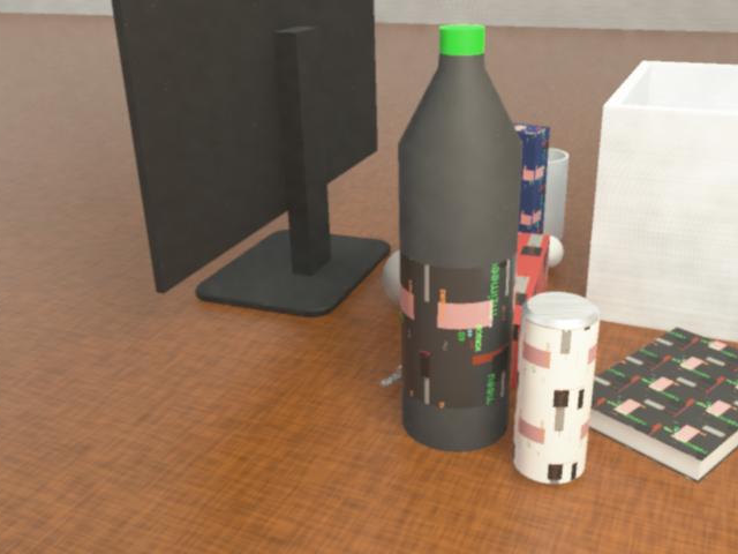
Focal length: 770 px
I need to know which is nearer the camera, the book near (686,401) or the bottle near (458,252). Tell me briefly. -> Pretty sure it's the bottle.
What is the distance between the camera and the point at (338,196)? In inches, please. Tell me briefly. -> About 47.3in.
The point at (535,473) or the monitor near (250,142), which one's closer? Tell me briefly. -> Going with the point at (535,473).
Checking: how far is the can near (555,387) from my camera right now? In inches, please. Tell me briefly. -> 20.4in.
